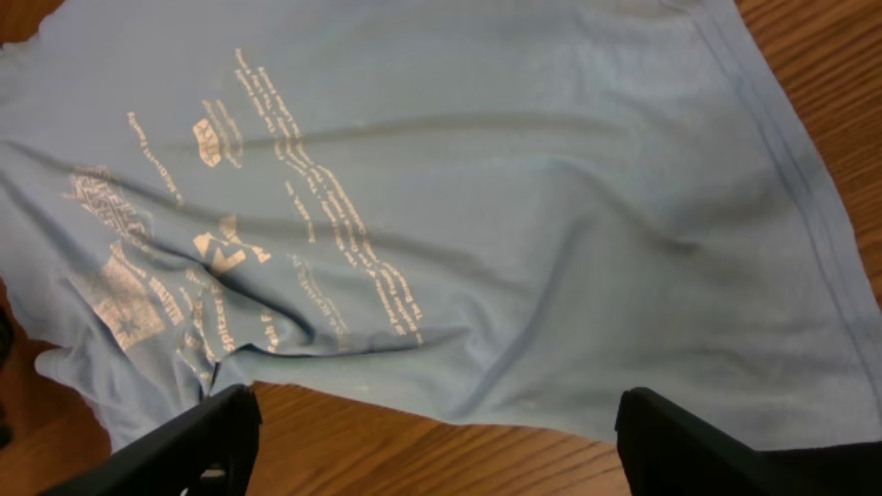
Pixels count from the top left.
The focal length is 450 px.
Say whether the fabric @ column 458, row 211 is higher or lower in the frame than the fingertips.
Higher.

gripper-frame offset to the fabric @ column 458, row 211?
Right by 12 millimetres, down by 26 millimetres and forward by 193 millimetres.

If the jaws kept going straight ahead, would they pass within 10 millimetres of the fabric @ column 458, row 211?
No.

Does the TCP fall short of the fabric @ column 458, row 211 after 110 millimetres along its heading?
Yes.

